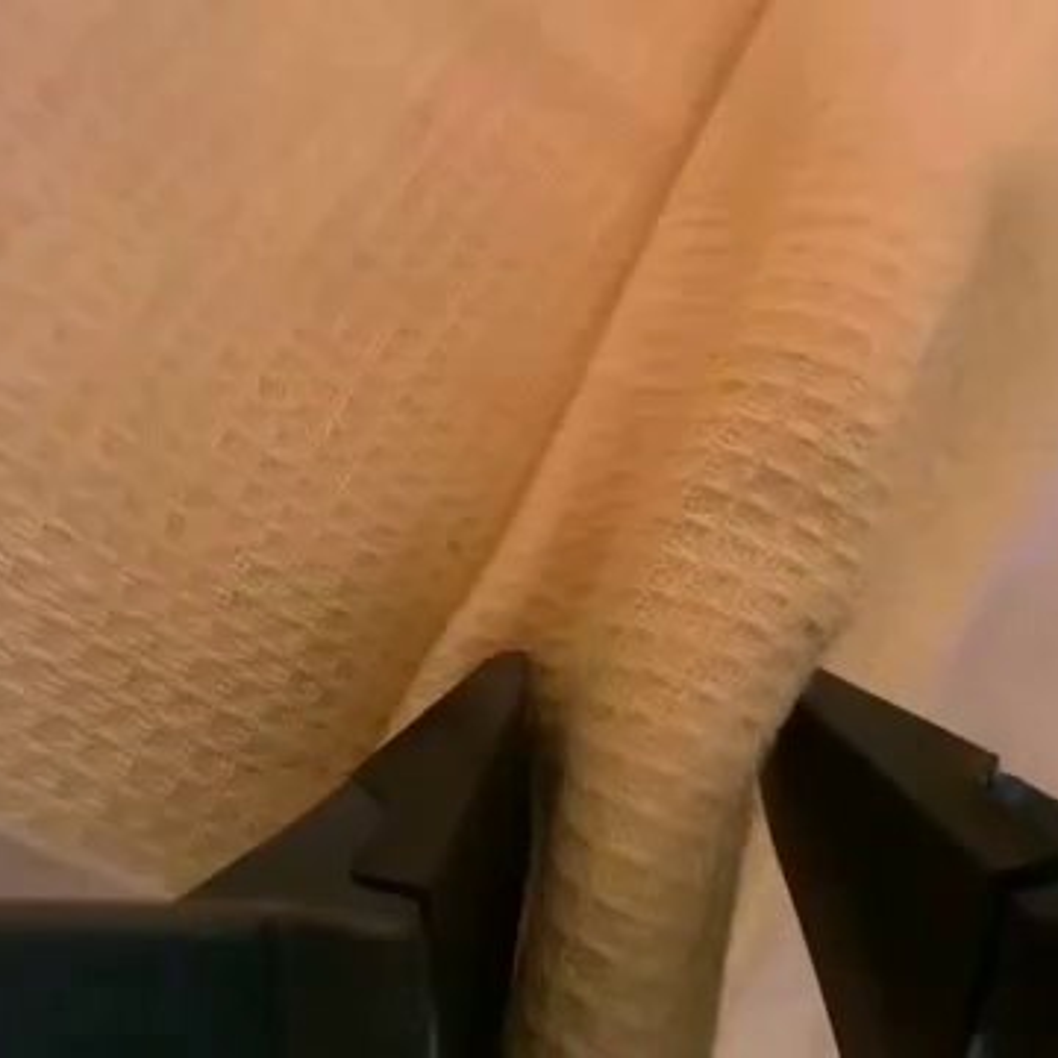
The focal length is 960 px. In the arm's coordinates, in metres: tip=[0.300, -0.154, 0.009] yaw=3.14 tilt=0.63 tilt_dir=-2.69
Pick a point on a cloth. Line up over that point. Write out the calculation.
Cloth: at (230, 357)
Where the gripper would land: (570, 680)
Offset right in the picture ≈ -0.041 m
Offset up in the picture ≈ 0.039 m
Picture right, in the arm's axes = (cos(yaw), sin(yaw)) = (cos(3.14), sin(3.14)) = (-1.000, 0.002)
Picture up, in the arm's axes = (-sin(yaw), cos(yaw)) = (-0.002, -1.000)
Move = offset right × picture right + offset up × picture up = -0.041 × (-1.000, 0.002) + 0.039 × (-0.002, -1.000) = (0.041, -0.039) m
New position = tip + move = (0.300, -0.154) + (0.041, -0.039) = (0.341, -0.193) m
Distance to move = √(0.041² + (-0.039)²) = 0.057 m
Lined up before the move (within 0.02 m)? 0.057 ≥ 0.02, so no
